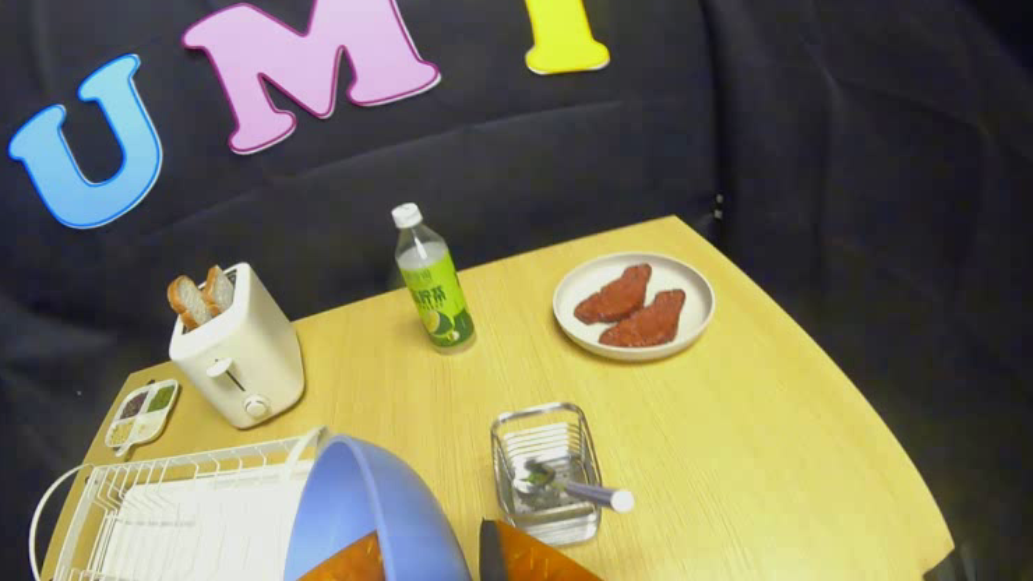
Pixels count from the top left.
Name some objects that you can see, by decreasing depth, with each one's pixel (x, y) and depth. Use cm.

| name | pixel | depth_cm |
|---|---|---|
| white plate | [591, 275] | 59.4 |
| bread slice | [218, 295] | 53.2 |
| bread slice | [184, 296] | 52.3 |
| white toaster | [246, 361] | 51.1 |
| green plastic bottle | [425, 263] | 49.1 |

